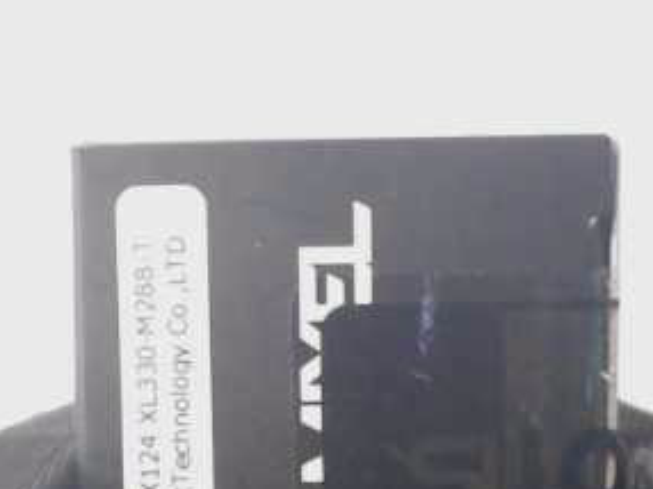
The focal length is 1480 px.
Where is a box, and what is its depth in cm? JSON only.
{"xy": [345, 391], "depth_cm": 13.4}
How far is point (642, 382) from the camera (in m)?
0.209
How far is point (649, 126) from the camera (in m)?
0.208
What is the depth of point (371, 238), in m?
0.132
